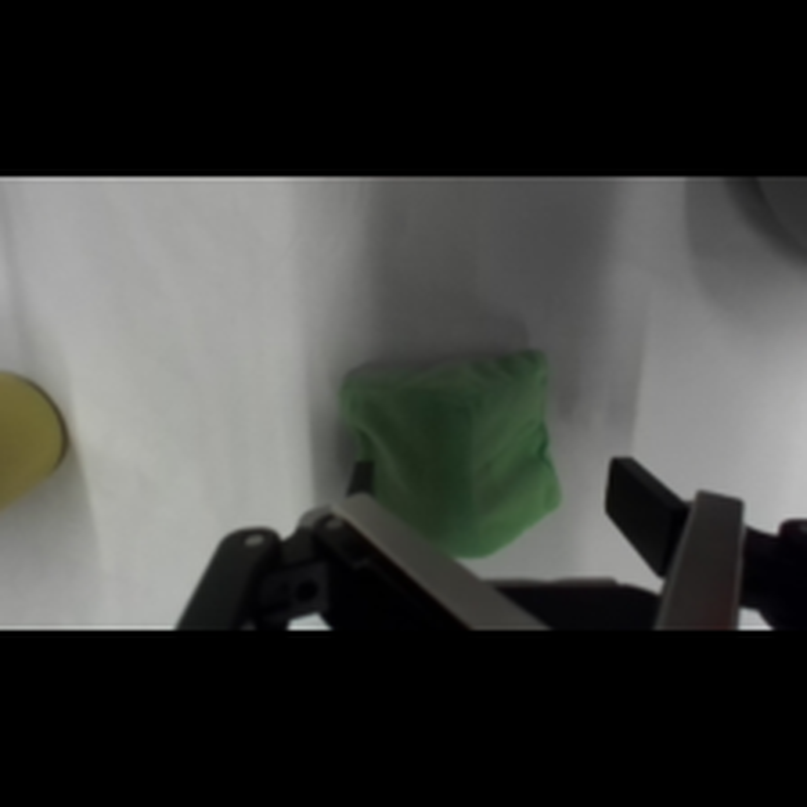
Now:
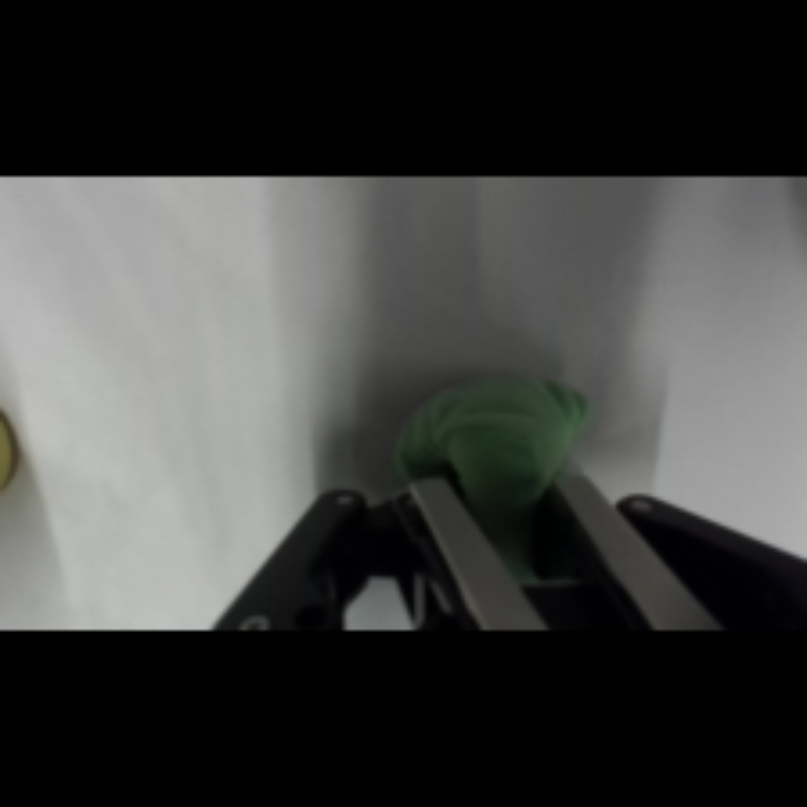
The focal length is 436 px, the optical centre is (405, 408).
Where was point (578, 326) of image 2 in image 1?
[523, 343]
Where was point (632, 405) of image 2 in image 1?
[568, 408]
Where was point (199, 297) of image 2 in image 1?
[220, 316]
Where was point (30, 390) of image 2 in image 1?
[79, 389]
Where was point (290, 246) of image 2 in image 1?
[293, 278]
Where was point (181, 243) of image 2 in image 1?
[207, 273]
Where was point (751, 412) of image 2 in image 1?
[664, 415]
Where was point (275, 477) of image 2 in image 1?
[277, 463]
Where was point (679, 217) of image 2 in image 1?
[600, 260]
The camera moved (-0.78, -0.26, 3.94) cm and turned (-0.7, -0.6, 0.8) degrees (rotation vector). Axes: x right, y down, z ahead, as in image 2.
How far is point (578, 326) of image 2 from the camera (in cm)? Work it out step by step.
Same point in image 1: (523, 343)
Lens distortion: small
Without the rotation = (523, 343) rotated by (0.7, 0.6, -0.8) degrees = (527, 336)
Disparity in x = 527 - 578 = -51 px
Pixels from centre = 527 - 405 = 122 px
Depth = (focal length * move right - pixels from centre * move ahead) / disparity = (436 * (-0.78) - 122 * 3.94) / (-51) = (-340.08 - 480.68) / (-51) = -820.76 / (-51) = 16.1 cm
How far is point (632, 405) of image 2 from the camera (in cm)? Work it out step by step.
Same point in image 1: (568, 408)
Lens distortion: small
Without the rotation = (568, 408) rotated by (0.7, 0.6, -0.8) degrees = (573, 400)
Disparity in x = 573 - 632 = -59 px
Pixels from centre = 573 - 405 = 168 px
Depth = (focal length * move right - pixels from centre * move ahead) / disparity = (436 * (-0.78) - 168 * 3.94) / (-59) = (-340.08 - 661.92) / (-59) = -1002 / (-59) = 17.0 cm
